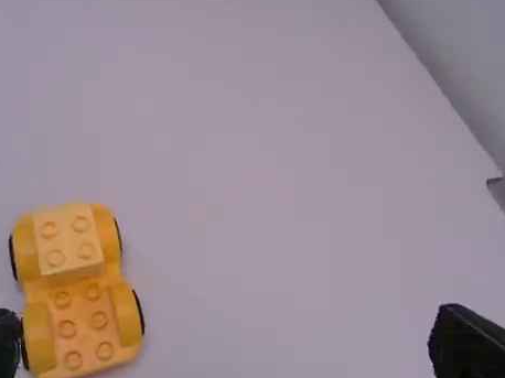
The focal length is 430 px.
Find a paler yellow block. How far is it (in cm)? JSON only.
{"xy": [83, 316], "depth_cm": 22.9}
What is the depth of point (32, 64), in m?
0.342
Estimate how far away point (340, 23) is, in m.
0.494
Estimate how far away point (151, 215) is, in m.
0.295
